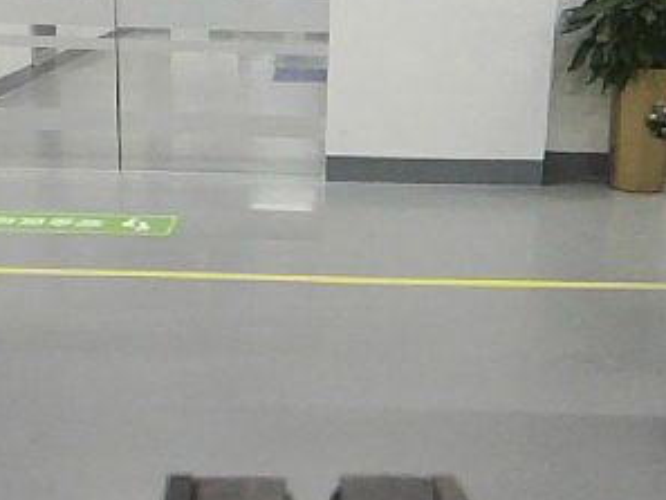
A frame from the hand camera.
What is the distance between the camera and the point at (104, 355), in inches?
108.1 in
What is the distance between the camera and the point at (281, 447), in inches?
90.0 in
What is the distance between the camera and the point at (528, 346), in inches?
114.6 in
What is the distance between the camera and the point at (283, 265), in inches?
140.4 in
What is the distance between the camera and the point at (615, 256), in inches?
148.4 in
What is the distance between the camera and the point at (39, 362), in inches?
106.3 in
